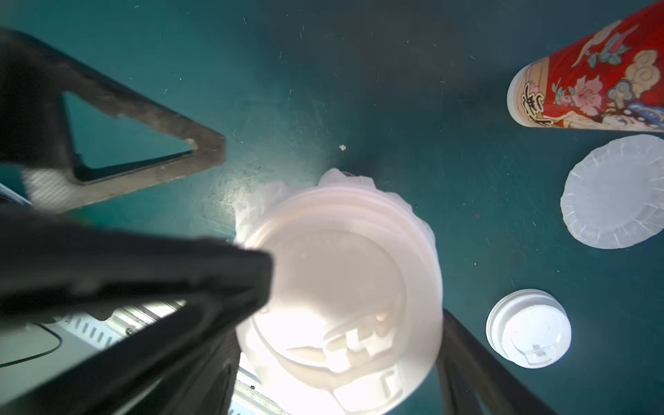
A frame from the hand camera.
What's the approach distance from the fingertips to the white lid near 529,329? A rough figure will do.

121 mm

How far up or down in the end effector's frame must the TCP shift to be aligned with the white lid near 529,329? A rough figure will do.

165 mm down

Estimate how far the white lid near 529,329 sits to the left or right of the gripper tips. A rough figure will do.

233 mm to the right

